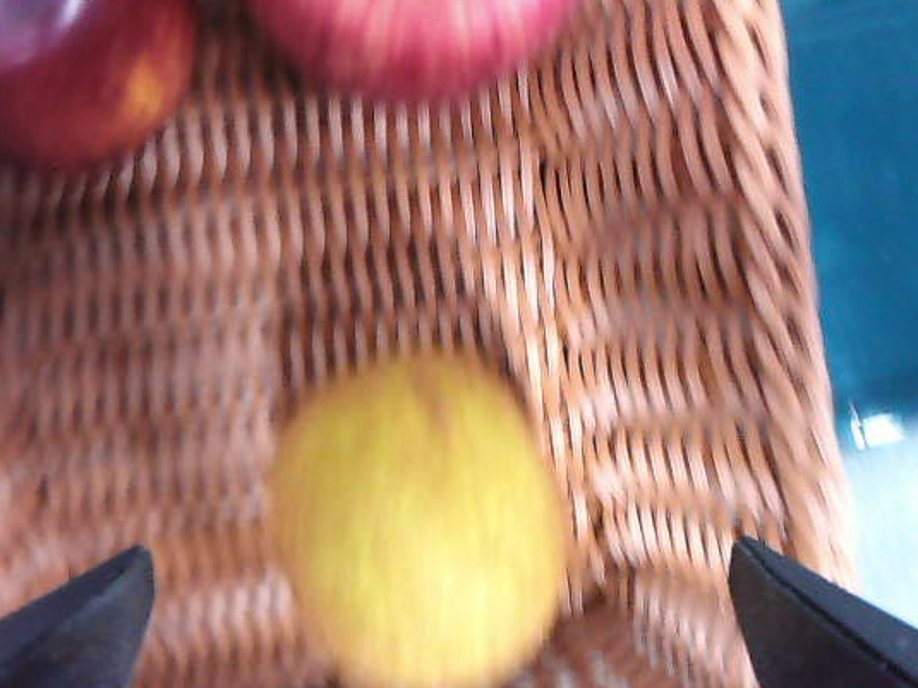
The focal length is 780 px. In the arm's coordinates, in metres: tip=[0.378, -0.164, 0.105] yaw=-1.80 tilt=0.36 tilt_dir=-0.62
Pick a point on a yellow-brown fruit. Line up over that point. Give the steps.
Yellow-brown fruit: pixel (419, 532)
Going straight down, the gripper lands at: (433, 531)
Offset right in the image ≈ -0.003 m
Offset up in the image ≈ 0.000 m
Image right, in the arm's axes = (cos(yaw), sin(yaw)) = (cos(-1.80), sin(-1.80)) = (-0.227, -0.974)
Image up, in the arm's axes = (-sin(yaw), cos(yaw)) = (0.974, -0.227)
Move = offset right × image right + offset up × image up = -0.003 × (-0.227, -0.974) + 0.000 × (0.974, -0.227) = (0.001, 0.003) m
Target = tip + move = (0.378, -0.164) + (0.001, 0.003) = (0.379, -0.161) m
Length of the move = √(0.001² + 0.003²) = 0.003 m
Already lined up (within 0.02 m)? 0.003 < 0.02, so yes
